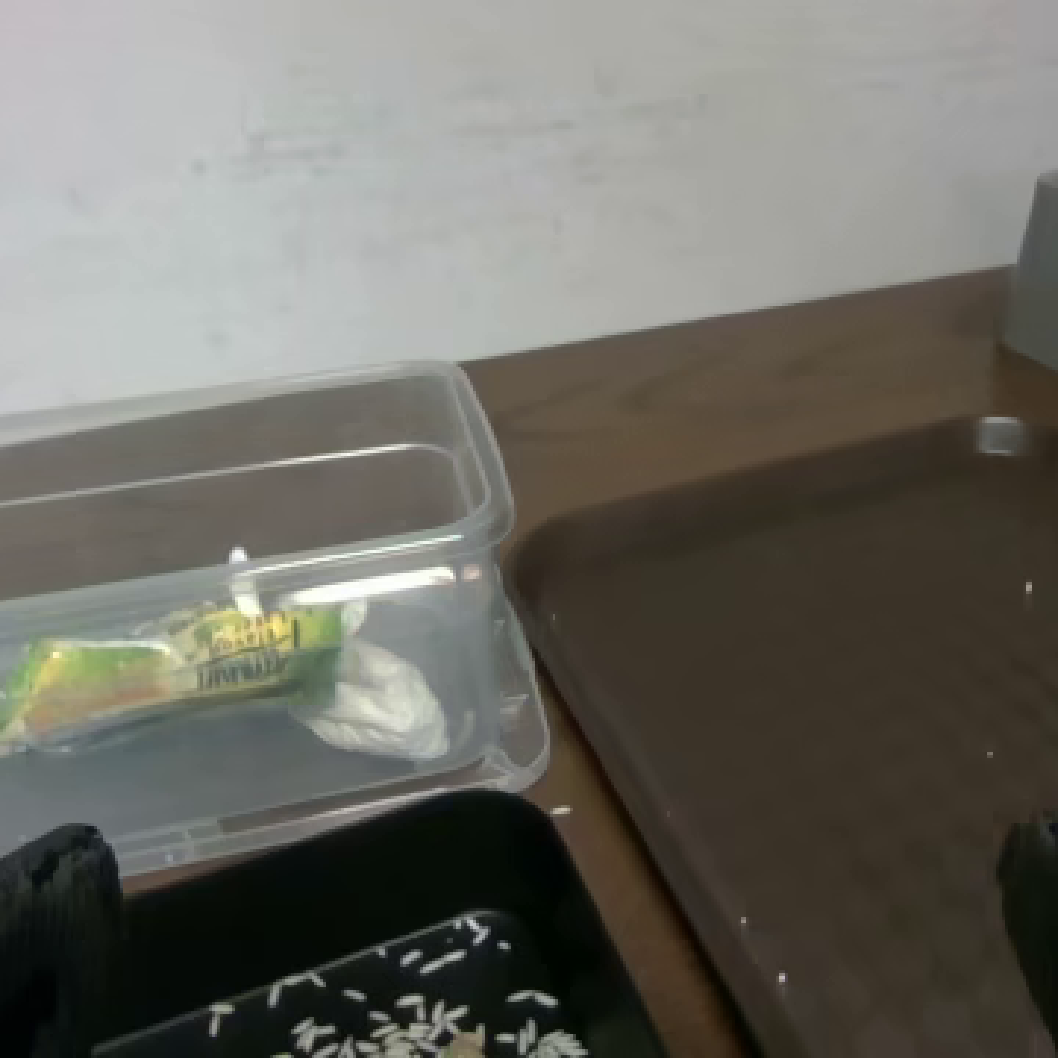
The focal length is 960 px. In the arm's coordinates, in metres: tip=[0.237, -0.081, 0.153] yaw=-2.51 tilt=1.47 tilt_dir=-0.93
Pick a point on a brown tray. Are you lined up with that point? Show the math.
Brown tray: pixel (894, 642)
Spot straight below the gripper: below the image
Error right in the image ≈ 0.125 m
Error up in the image ≈ 0.225 m
Image right, in the arm's axes = (cos(yaw), sin(yaw)) = (cos(-2.51), sin(-2.51)) = (-0.807, -0.590)
Image up, in the arm's axes = (-sin(yaw), cos(yaw)) = (0.590, -0.807)
Move = error right × image right + error up × image up = 0.125 × (-0.807, -0.590) + 0.225 × (0.590, -0.807) = (0.032, -0.255) m
New position = tip + move = (0.237, -0.081) + (0.032, -0.255) = (0.269, -0.336) m
Distance to move = √(0.032² + (-0.255)²) = 0.257 m
Lined up (within 0.02 m)? 0.257 ≥ 0.02, so no
